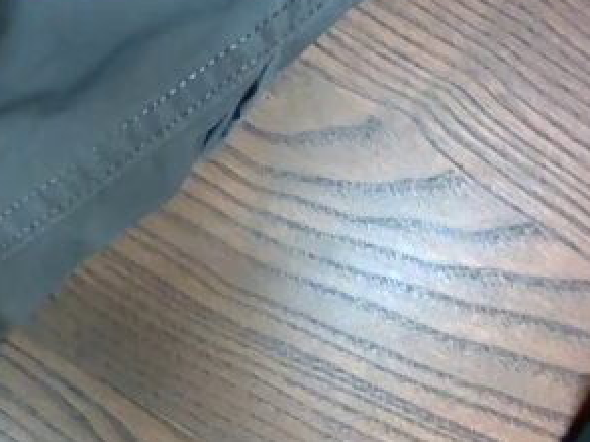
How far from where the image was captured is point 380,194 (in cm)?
22.3

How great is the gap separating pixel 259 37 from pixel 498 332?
0.423 feet

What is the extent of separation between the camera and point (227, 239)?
0.215m

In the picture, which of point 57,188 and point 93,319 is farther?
point 93,319

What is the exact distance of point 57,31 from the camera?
15.0 centimetres

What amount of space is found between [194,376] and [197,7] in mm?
117

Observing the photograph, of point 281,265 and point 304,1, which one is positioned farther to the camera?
point 281,265

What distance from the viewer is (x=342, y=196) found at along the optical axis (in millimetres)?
221

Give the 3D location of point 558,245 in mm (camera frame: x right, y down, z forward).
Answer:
(83, 8, 233)

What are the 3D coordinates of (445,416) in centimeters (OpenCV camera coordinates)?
(4.9, 6.6, 22.8)

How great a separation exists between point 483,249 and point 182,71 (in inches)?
4.77

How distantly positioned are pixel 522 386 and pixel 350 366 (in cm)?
5.7

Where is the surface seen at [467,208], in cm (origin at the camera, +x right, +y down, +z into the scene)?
(5.4, -0.3, 22.8)

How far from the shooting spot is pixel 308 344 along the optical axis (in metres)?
0.220

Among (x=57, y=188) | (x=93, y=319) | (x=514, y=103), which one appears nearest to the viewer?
(x=57, y=188)

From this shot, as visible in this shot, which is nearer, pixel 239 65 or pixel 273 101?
pixel 239 65

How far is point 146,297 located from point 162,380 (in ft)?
0.093

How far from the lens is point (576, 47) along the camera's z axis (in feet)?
0.760

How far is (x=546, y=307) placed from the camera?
0.233 meters

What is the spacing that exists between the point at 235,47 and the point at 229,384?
0.365 ft

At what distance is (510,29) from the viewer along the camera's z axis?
0.228 meters

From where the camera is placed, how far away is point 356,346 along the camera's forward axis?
0.223m

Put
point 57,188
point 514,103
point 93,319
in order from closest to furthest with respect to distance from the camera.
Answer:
point 57,188
point 93,319
point 514,103
